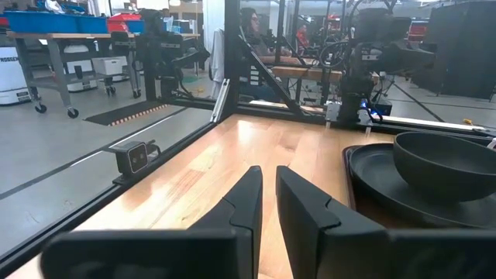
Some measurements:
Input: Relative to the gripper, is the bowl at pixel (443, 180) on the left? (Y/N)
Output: N
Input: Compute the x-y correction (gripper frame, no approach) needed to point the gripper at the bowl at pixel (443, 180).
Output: right by 258 mm and down by 119 mm
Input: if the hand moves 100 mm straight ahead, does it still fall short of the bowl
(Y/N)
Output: Y
